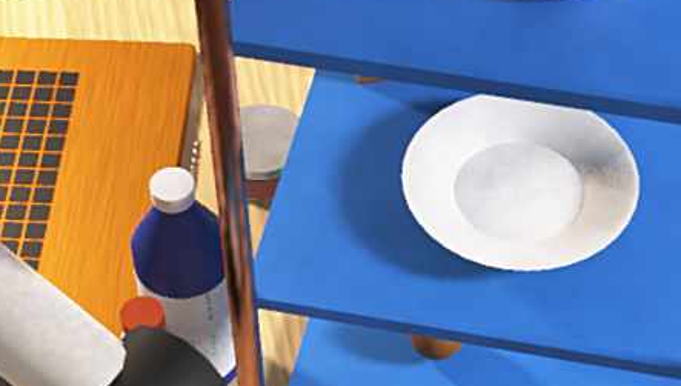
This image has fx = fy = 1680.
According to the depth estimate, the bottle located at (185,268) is 46 in from the camera.
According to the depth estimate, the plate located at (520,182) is 43 in from the camera.
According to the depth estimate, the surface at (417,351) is 50 in from the camera.
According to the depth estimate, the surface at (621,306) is 41 in from the camera.
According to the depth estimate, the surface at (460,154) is 44 in from the camera.
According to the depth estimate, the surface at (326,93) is 46 in from the camera.
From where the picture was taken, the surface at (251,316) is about 42 in away.
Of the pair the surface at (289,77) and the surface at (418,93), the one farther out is the surface at (289,77).
